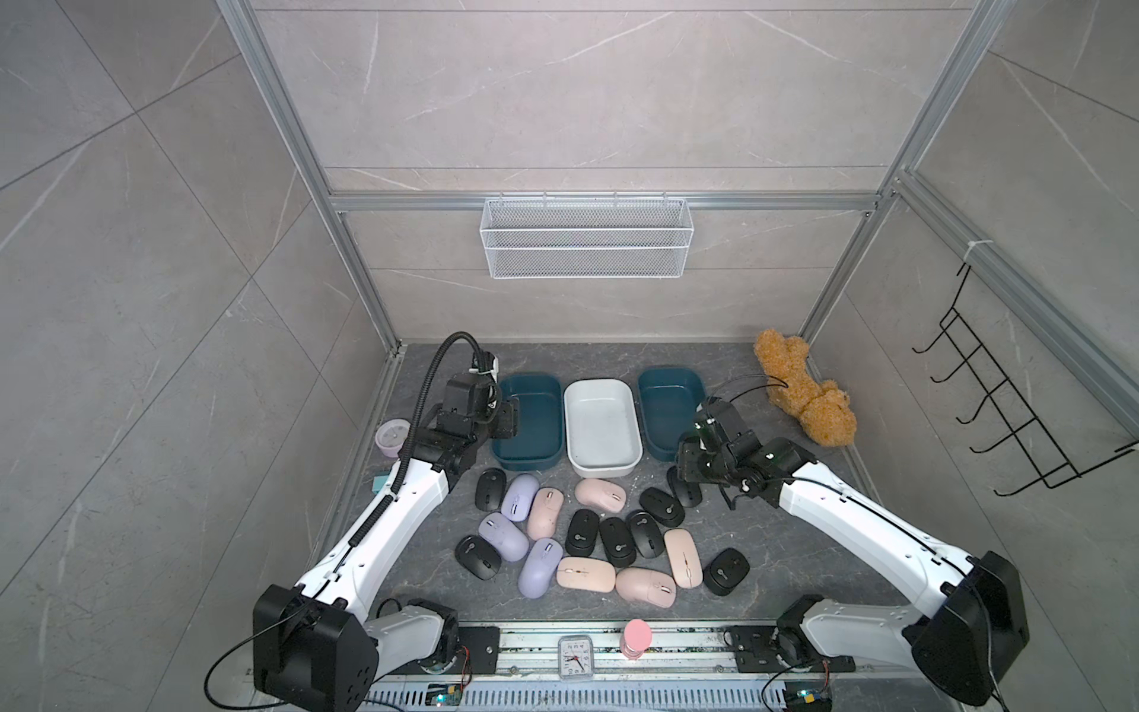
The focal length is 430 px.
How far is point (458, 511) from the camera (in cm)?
92.0
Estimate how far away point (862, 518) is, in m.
0.486
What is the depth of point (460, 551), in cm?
84.0
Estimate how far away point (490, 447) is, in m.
0.925
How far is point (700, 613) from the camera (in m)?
0.795
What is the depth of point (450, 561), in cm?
84.7
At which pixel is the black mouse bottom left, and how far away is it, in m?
(483, 560), 0.829 m
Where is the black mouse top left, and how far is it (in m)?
(490, 488), 0.922 m
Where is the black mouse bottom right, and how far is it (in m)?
(725, 568), 0.817 m
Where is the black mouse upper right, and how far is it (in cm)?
(661, 508), 89.9 cm
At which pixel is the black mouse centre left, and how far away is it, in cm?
(583, 526), 87.1 cm
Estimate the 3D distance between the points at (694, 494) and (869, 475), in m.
0.454
